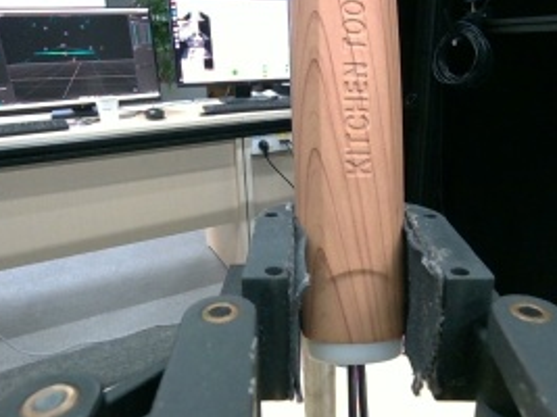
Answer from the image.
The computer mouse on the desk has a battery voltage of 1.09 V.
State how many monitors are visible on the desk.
Two monitors
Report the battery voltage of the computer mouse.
1.09 V
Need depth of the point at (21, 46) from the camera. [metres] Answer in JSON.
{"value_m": 1.73}
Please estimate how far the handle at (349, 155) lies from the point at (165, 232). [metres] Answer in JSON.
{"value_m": 1.69}
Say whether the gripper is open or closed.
The gripper is closed around a wood-grained object.
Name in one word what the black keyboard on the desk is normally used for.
Typing
